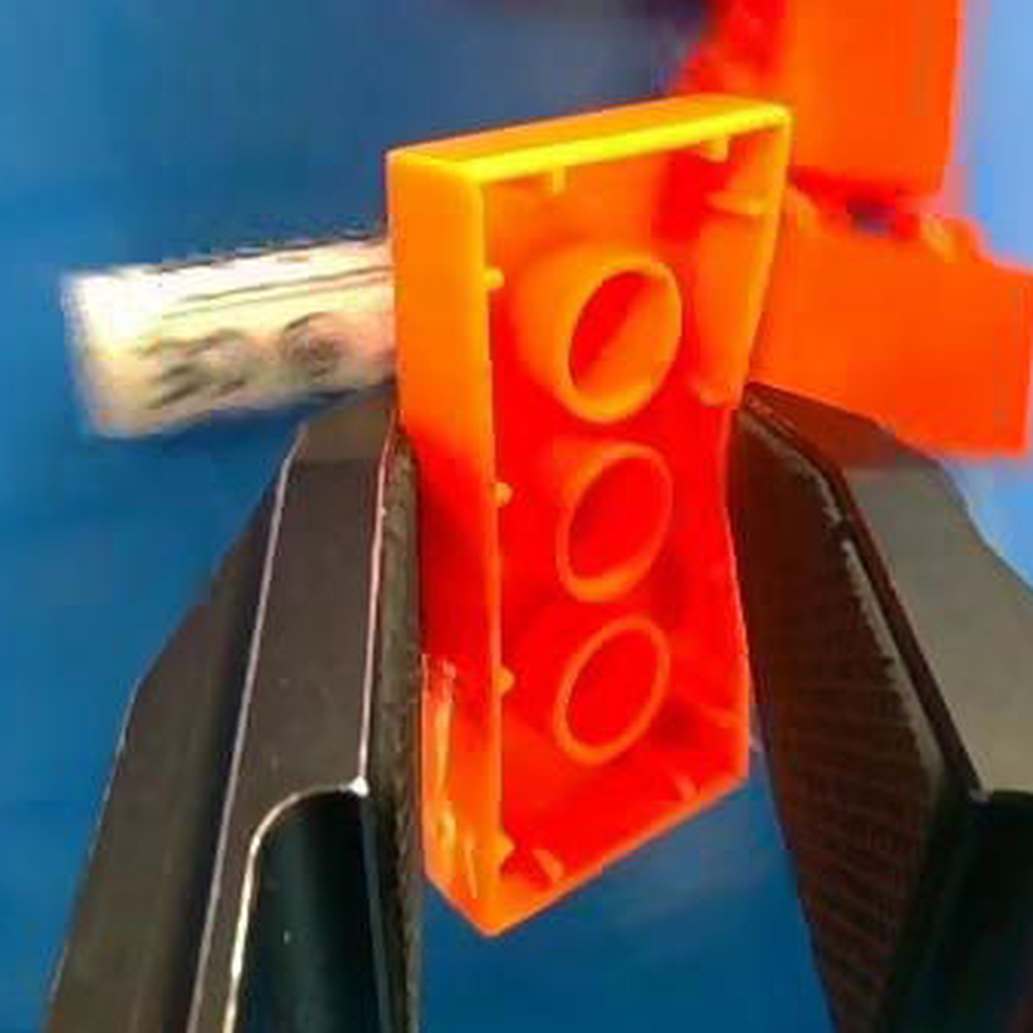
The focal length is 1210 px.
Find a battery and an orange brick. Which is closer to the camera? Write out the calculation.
Battery: pixel (230, 346), depth ≈ 12.2 cm
Orange brick: pixel (588, 518), depth ≈ 9.4 cm
Compare the depths: 9.4 < 12.2
Answer: orange brick
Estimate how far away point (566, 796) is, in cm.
10.0
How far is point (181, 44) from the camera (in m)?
0.129
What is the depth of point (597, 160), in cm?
8.6
